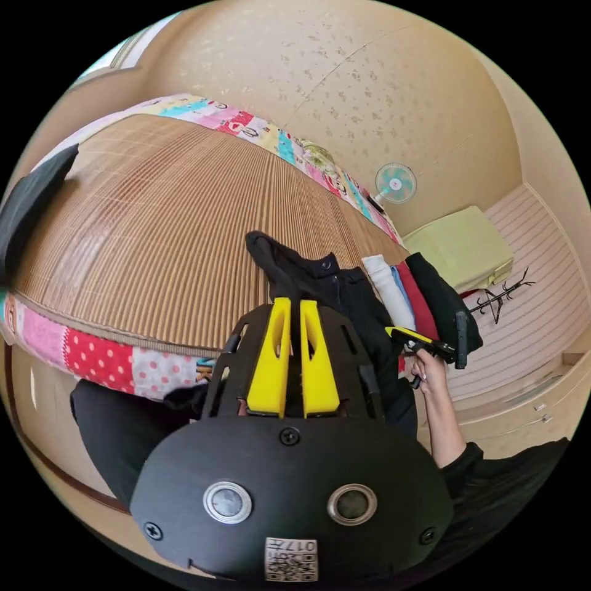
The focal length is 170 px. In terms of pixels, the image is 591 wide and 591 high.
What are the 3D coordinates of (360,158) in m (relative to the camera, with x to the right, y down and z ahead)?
(0.609, -1.422, 1.307)

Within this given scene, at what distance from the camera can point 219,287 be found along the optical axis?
0.286 metres

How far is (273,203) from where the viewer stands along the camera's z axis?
0.498 meters

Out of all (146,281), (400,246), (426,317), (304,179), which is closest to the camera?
(146,281)

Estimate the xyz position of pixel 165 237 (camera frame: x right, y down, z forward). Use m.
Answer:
(-0.248, -0.120, 0.254)

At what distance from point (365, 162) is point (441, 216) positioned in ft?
4.769

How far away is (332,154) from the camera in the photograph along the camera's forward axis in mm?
1282

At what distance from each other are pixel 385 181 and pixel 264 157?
50.07 inches

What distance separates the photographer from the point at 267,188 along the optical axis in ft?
1.705

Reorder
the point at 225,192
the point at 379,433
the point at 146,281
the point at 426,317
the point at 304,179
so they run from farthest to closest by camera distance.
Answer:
1. the point at 304,179
2. the point at 426,317
3. the point at 225,192
4. the point at 146,281
5. the point at 379,433

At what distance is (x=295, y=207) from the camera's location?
0.563 meters

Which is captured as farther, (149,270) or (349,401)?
(149,270)

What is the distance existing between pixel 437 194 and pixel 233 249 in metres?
2.575

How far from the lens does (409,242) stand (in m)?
2.170

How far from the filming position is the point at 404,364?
0.577 m

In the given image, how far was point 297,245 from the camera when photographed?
471 millimetres

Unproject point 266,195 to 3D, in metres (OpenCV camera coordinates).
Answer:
(-0.106, -0.346, 0.495)

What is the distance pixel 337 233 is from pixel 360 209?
0.639 meters

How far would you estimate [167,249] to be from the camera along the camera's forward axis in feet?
0.820

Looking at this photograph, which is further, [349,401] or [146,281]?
[146,281]

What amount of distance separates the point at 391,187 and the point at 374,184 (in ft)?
1.088

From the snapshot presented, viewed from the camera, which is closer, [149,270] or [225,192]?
[149,270]

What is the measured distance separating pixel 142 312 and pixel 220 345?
0.130 meters
